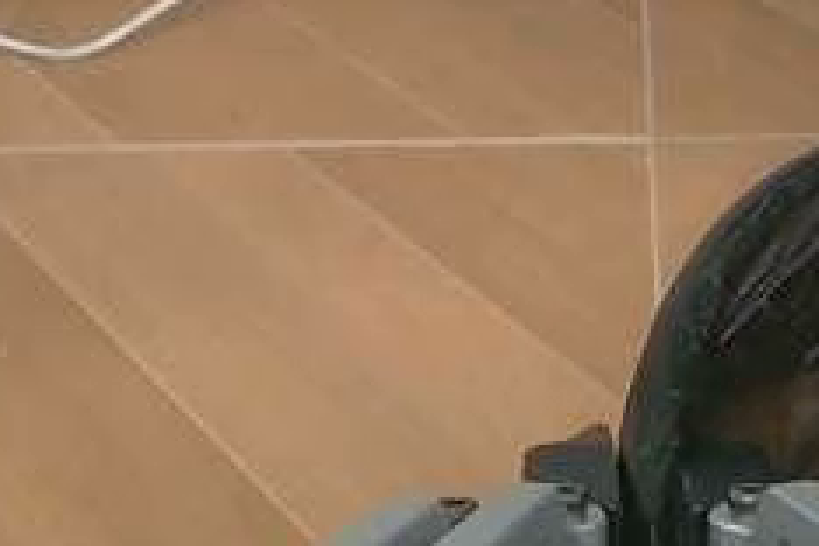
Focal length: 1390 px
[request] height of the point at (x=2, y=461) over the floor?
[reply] It's 0.0 centimeters up.
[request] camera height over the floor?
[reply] The camera is at 49.4 centimeters.
